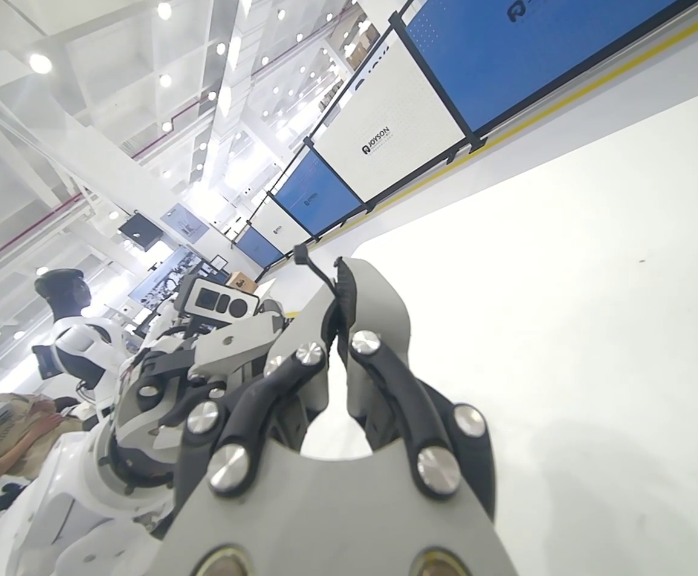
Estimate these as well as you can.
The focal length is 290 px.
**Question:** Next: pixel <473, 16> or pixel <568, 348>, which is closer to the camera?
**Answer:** pixel <568, 348>

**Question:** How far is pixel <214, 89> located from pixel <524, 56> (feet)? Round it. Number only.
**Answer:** 20

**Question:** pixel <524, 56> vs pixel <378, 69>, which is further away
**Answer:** pixel <378, 69>

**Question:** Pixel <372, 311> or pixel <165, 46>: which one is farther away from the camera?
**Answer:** pixel <165, 46>

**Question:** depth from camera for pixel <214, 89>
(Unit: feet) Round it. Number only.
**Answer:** 18

